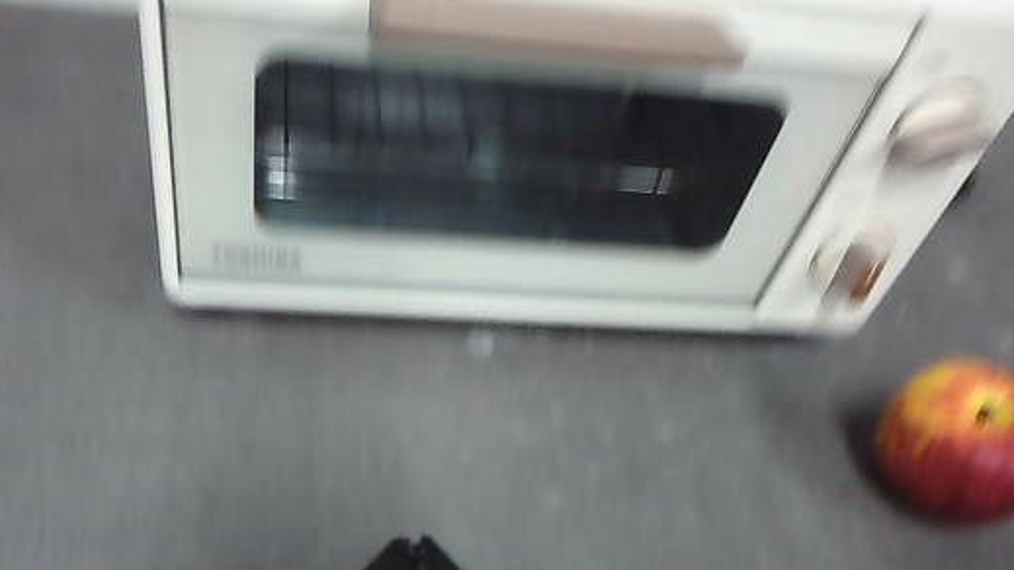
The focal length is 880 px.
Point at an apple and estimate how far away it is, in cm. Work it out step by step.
Pixel: (948, 438)
Endpoints: (945, 360), (945, 520)
Size in pixels = 520 - 360 = 160 px
Physical size ≈ 7.5 cm
Distance from the camera = focal length · physical size / size in pixels = 880 · 7.5 / 160 = 41.2 cm
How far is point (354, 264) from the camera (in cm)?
41.8
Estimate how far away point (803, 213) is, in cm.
41.7
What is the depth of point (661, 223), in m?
0.42
